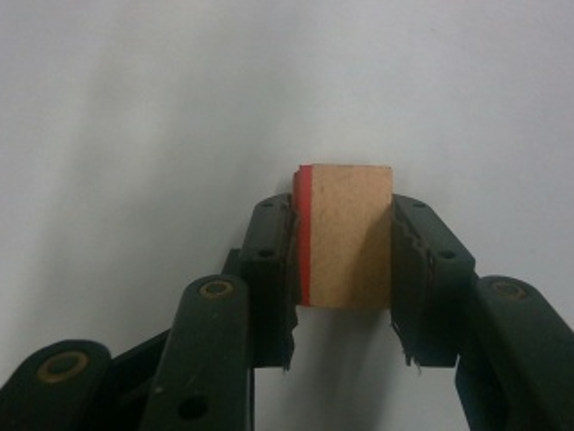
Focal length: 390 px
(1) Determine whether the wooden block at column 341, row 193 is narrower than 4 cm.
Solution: yes
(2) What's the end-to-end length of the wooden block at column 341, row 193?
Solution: about 3.1 cm
